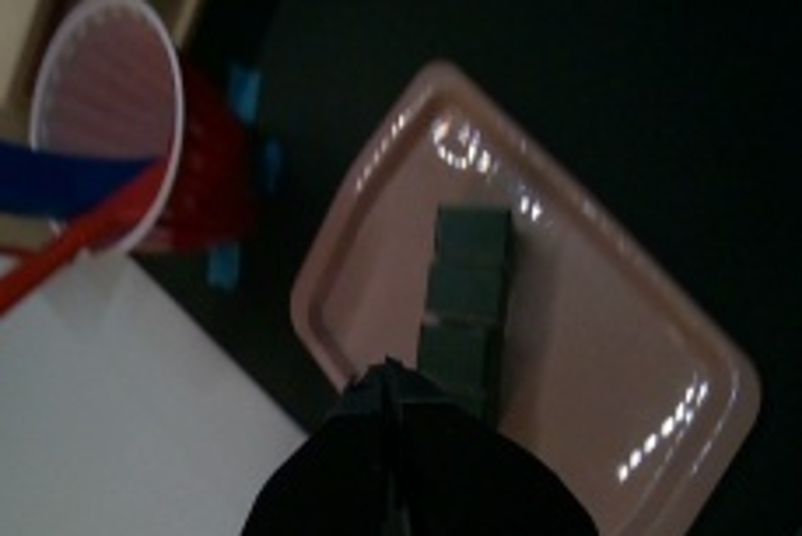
Along the viewing direction, how far away is the sushi?
=> ~0.256 m.
What's the overall length of the sushi?
=> ~0.036 m.
